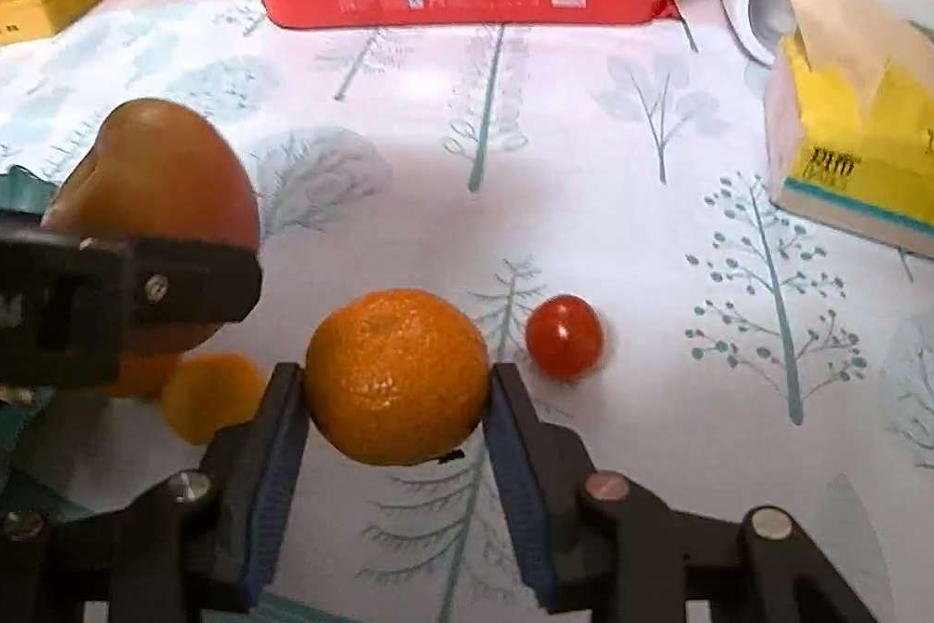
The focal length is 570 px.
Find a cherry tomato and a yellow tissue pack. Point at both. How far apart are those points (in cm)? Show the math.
Cherry tomato: pixel (566, 334), depth ≈ 17.7 cm
Yellow tissue pack: pixel (875, 149), depth ≈ 18.0 cm
Gap in the image plane ≈ 16.8 cm
Depth gap = 18.0 − 17.7 = 0.3 cm
Total distance = √(gap in the image plane² + depth gap²) = √(16.8² + 0.3²) = 16.8 cm
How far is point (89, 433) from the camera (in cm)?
18.8
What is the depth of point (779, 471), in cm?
14.9
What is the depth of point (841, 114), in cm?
19.0
